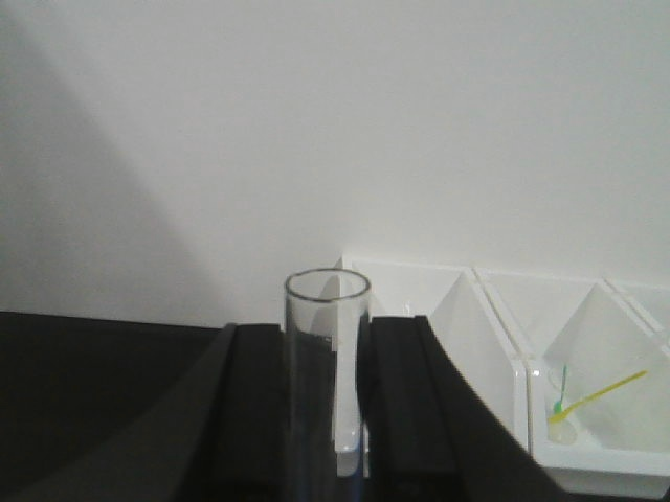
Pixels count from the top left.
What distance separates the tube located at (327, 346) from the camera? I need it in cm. I'd estimate 10.2 centimetres.
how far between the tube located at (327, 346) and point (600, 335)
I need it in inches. ~22.7 inches
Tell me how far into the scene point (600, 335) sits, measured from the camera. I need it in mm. Close to 582 millimetres.
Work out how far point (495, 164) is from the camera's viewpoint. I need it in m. Maybe 0.579 metres.
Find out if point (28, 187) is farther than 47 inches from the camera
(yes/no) no
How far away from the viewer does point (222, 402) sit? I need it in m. Looks like 0.085 metres.
